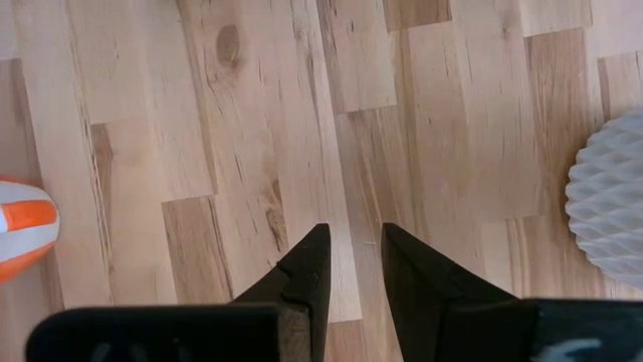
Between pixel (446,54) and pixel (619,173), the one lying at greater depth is pixel (446,54).
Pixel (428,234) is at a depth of 22.3 centimetres.
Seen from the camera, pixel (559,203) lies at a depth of 21.7 centimetres.
